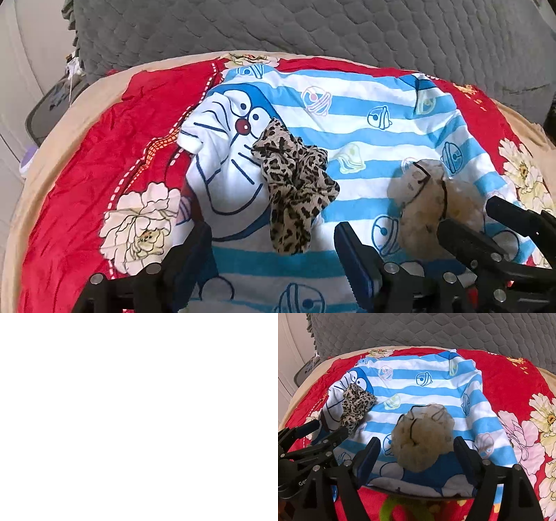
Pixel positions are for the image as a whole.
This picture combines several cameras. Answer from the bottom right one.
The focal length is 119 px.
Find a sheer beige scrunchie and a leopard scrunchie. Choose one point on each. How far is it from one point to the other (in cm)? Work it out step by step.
Sheer beige scrunchie: at (422, 438), depth ≈ 13.6 cm
Leopard scrunchie: at (357, 405), depth ≈ 18.6 cm
Difference across the image ≈ 11.7 cm
Depth difference = 18.6 - 13.6 = 5.0 cm
Straight-line distance = √(difference across the image² + depth difference²) = √(11.7² + 5.0²) = 12.7 cm
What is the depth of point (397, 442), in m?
0.150
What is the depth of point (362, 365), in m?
0.265
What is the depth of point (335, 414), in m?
0.214
